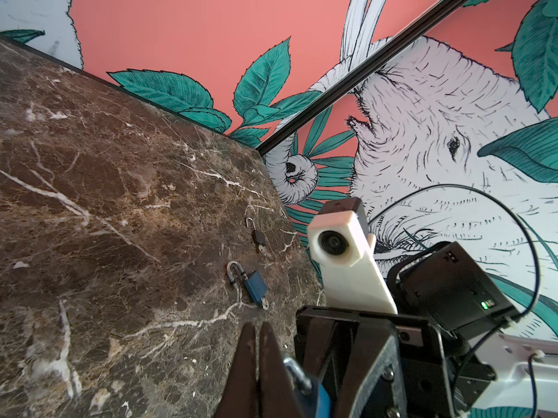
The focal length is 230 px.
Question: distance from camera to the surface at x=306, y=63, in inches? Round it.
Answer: 24 in

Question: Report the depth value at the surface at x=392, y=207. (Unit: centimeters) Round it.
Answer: 73 cm

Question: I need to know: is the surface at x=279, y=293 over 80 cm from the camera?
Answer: no

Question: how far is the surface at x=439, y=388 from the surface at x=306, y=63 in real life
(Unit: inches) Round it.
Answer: 25 in

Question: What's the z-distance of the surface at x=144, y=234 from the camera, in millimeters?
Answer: 287 mm

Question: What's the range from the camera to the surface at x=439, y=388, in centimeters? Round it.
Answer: 15 cm

